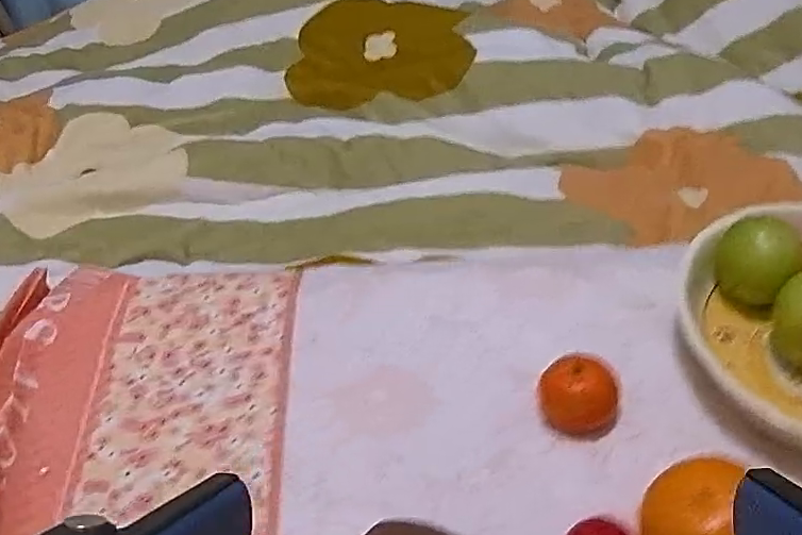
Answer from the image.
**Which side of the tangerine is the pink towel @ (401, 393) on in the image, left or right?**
Left.

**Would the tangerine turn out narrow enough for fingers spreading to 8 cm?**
Yes.

